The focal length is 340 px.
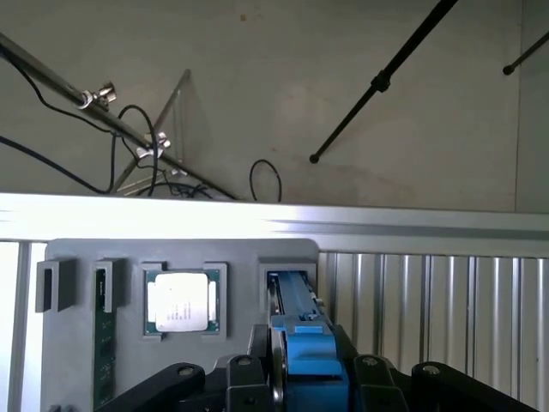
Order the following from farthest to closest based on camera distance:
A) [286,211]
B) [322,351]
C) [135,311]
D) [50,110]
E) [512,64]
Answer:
[512,64]
[50,110]
[286,211]
[135,311]
[322,351]

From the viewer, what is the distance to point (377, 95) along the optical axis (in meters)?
1.168

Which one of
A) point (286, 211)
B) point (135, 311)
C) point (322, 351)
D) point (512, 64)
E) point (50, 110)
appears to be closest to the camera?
point (322, 351)

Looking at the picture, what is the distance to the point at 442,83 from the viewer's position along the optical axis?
1.189 metres

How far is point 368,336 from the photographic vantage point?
10.82 inches

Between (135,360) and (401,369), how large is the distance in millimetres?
209

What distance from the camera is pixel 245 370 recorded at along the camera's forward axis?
0.089 m

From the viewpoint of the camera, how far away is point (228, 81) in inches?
44.40

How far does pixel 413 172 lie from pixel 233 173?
2.032ft

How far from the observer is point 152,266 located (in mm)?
239

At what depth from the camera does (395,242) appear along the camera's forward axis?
27.9 cm

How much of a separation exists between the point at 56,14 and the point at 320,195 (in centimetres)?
105.1

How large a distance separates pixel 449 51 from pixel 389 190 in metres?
0.555

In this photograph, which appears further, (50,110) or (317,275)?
(50,110)

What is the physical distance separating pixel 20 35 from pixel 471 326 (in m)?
1.430

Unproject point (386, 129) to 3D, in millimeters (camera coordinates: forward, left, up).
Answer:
(1164, -389, 280)

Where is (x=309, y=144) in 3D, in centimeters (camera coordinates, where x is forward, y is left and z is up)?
(114.1, -11.9, 22.0)

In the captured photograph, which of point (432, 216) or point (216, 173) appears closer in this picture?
point (432, 216)

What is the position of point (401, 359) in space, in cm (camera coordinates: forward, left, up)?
(27.6, -10.6, -12.3)

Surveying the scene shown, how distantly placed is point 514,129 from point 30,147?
1648mm

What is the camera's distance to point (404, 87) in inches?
46.36

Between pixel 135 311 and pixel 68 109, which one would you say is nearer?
pixel 135 311

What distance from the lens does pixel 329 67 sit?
1.160m
